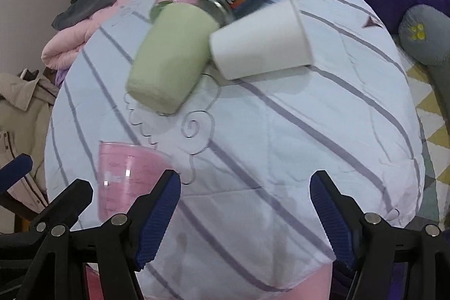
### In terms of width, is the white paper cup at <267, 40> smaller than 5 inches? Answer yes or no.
yes

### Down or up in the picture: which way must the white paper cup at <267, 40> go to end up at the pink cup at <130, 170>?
down

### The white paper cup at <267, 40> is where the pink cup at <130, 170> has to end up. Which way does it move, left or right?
right

